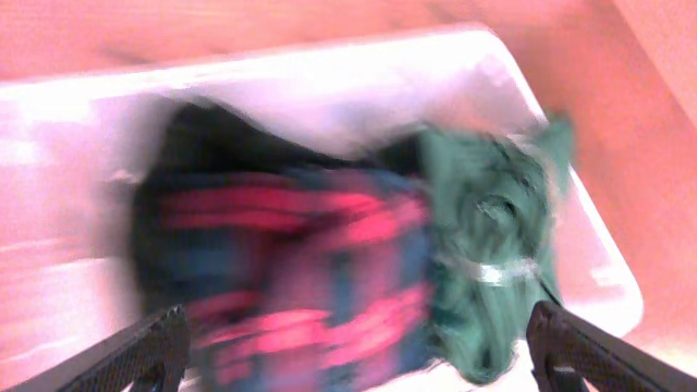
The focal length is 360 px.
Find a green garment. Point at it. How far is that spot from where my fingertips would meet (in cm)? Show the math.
Where the fingertips would meet: pixel (348, 321), depth: about 9.5 cm
Green garment: pixel (487, 179), depth: about 24.7 cm
Ahead = object depth - fingertip depth = 24.7 - 9.5 = 15.2 cm
Right of the fingertips: about 9.6 cm
Down from the fingertips: about -4.6 cm
Total distance = sqrt(ahead^2 + right^2 + down^2) = sqrt(15.2^2 + 9.6^2 + (-4.6)^2) = 18.6 cm
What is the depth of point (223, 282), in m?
0.196
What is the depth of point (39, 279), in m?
0.273
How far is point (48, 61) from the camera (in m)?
0.327
